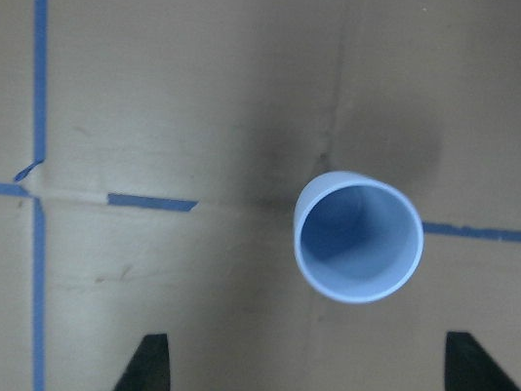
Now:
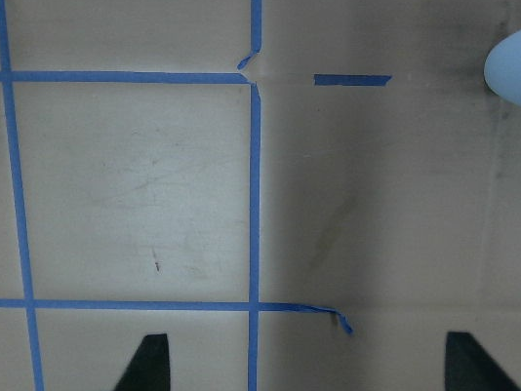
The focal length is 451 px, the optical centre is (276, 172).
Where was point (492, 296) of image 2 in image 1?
out of view
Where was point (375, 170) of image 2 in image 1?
[177, 304]
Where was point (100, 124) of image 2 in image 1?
out of view
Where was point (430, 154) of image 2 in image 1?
[241, 291]
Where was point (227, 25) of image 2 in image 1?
[6, 130]
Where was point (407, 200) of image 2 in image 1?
[214, 340]
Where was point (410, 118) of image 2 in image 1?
[218, 249]
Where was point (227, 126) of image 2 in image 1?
[4, 242]
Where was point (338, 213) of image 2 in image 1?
hidden
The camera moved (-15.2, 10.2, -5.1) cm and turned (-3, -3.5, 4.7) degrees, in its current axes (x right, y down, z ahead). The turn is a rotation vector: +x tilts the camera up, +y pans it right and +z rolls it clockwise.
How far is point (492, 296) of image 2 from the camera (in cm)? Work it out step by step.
Match in image 1: out of view, so can't triangulate
Estimated depth: about 48.1 cm
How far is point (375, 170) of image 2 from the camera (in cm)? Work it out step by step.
Match in image 1: (177, 304)
Lens distortion: small
With the camera's turn undone = (177, 304) rotated by (3, 3.5, -4.7) degrees = (217, 284)
Shift in x = 217 - 375 = -158 px
Pixels from centre = 217 - 276 = -59 px
Depth = (focal length * move right - pixels from centre * move ahead) / shift = (451 * (-15.2) - (-59) * (-5.1)) / (-158) = (-6855.2 - 300.9) / (-158) = -7156.1 / (-158) = 45.3 cm
